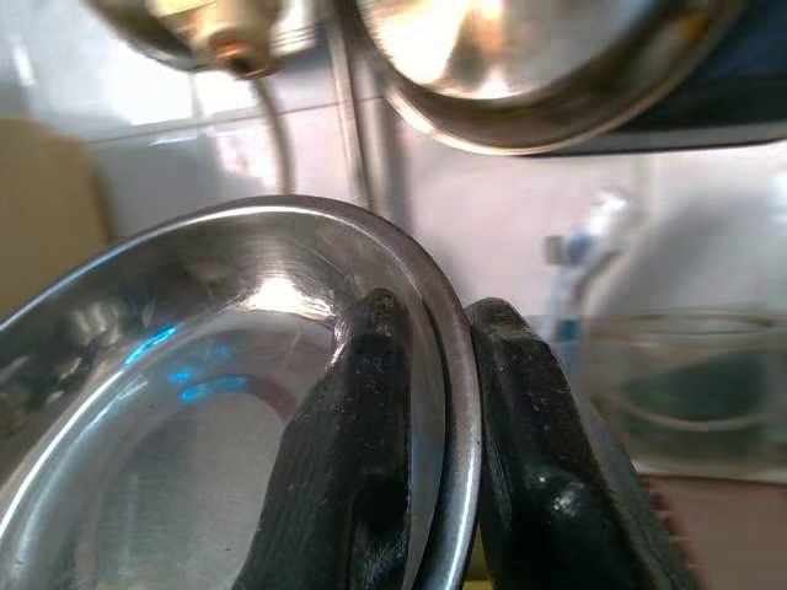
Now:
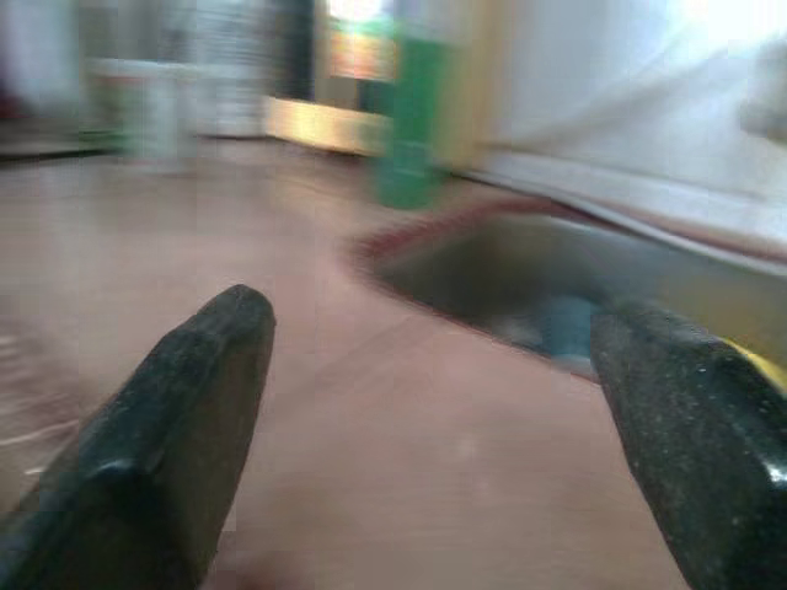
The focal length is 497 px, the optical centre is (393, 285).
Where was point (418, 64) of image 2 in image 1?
out of view
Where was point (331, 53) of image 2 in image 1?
out of view
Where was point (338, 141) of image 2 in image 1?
out of view
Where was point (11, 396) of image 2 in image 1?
out of view
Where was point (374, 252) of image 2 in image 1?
out of view
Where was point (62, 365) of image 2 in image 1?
out of view
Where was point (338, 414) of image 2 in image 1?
out of view
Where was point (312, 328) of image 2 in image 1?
out of view
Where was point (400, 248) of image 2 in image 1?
out of view
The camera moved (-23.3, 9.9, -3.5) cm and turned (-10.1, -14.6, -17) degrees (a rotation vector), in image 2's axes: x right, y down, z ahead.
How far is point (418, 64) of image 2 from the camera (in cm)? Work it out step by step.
In image 1: out of view, so can't triangulate
Depth by eye ≈ 38.6 cm
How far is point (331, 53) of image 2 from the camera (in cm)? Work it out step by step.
In image 1: out of view, so can't triangulate
Depth by eye ≈ 51.6 cm
